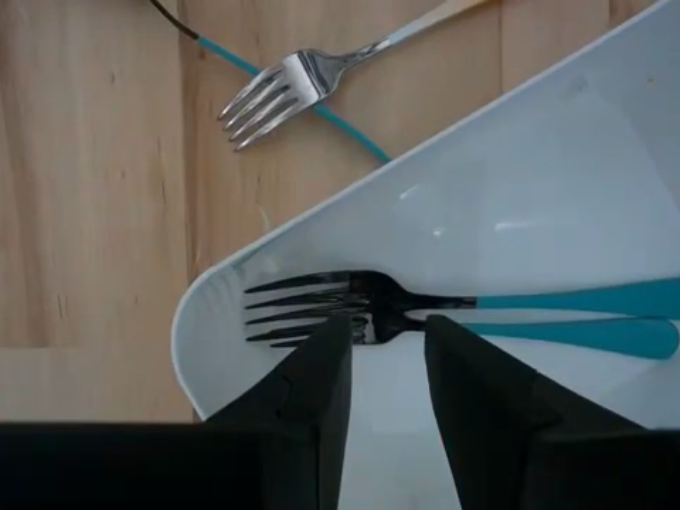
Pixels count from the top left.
* **viewer distance to the white tray at pixel [577, 186]:** 7.9 in
* **camera range to pixel [23, 305]:** 8.1 in
* **pixel [191, 133] distance from viewpoint:** 8.0 in
* **camera range to pixel [183, 34]:** 7.9 in
* **estimated 3D distance, the white tray at pixel [577, 186] to the teal-handled utensil at pixel [323, 111]:** 4.6 in
* **line length pixel [191, 133] to pixel [410, 242]:** 4.2 in
